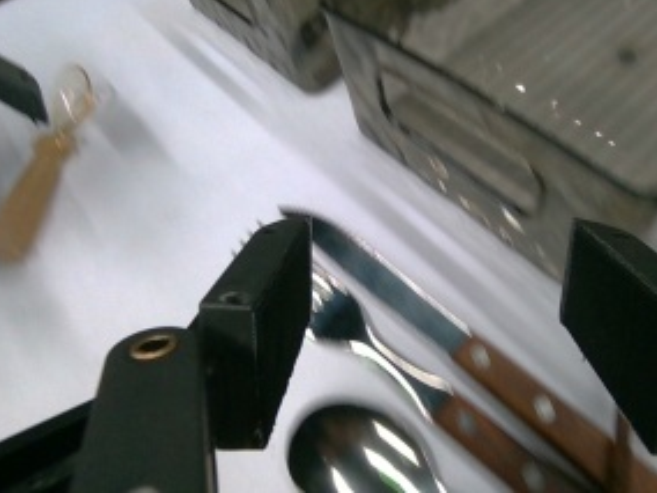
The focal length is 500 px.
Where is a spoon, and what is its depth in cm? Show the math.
Position in the image: (362, 459)
Endpoints: (290, 449), (419, 449)
Span in pixels = 419 - 290 = 129 px
Real span ≈ 4.4 cm
Distance = focal length * real span / span in pixels = 500 * 4.4 / 129 = 17.1 cm
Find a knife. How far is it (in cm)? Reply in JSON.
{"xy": [419, 313], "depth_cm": 20.0}
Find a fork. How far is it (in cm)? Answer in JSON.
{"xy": [362, 343], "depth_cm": 20.0}
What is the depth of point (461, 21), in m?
0.276
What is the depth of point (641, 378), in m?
0.078
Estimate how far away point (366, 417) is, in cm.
17.6
